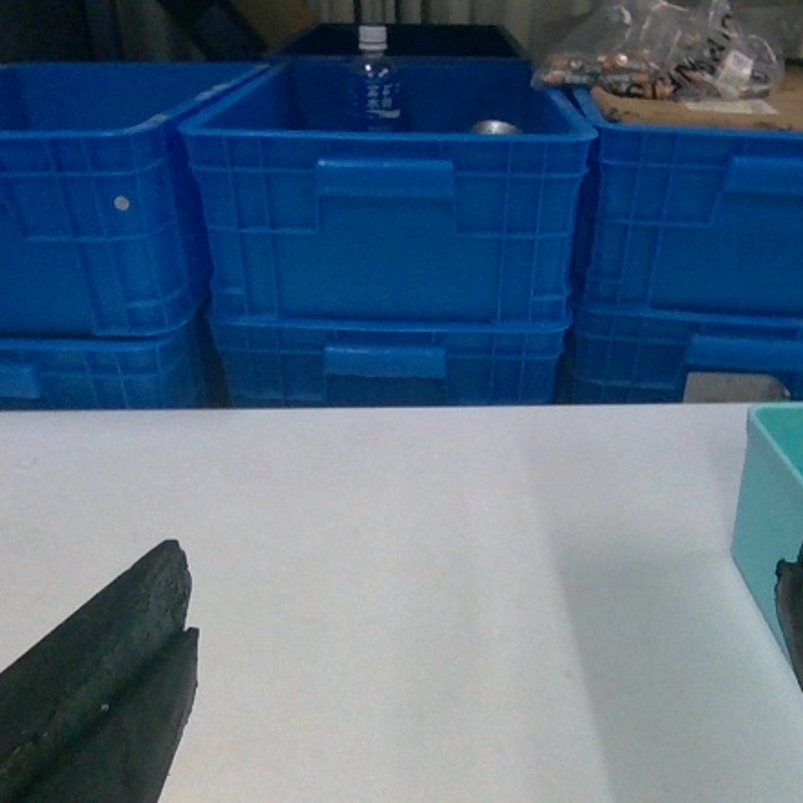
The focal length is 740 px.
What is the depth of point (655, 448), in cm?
55.5
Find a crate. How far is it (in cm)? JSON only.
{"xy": [435, 222], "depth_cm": 57.4}
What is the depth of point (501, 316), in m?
0.619
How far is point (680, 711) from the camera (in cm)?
35.8
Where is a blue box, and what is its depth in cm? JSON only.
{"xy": [633, 357], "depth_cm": 67.6}
